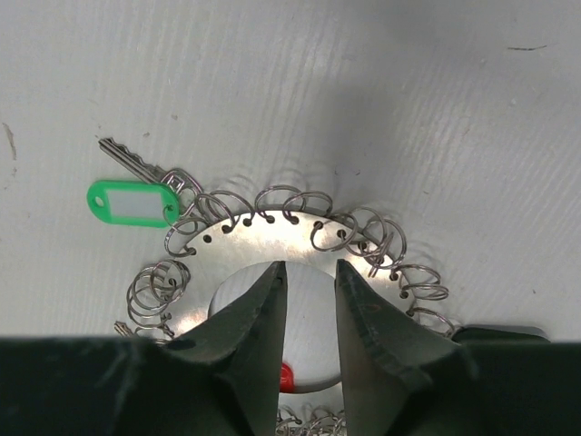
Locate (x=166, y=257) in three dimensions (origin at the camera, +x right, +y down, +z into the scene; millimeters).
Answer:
(-65, 21, 210)

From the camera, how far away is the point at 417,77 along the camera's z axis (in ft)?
0.504

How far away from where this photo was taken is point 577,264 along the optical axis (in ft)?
0.563

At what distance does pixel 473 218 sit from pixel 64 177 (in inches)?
7.81

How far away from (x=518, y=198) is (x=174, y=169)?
0.156 m

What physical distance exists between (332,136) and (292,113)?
2.0 cm

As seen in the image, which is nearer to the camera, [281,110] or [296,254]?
[281,110]

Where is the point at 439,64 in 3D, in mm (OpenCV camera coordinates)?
(59, -60, 150)

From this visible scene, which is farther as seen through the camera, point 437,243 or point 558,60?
point 437,243

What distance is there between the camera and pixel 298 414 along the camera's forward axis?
0.787ft

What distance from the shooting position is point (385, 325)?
8.3 centimetres

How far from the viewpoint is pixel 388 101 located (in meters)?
0.159

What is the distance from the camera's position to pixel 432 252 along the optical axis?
0.182 meters

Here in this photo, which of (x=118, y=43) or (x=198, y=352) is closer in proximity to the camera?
(x=198, y=352)

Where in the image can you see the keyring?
(273, 242)

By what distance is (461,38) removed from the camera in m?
0.145

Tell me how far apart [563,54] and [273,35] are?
0.365 ft

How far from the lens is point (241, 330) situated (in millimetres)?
82
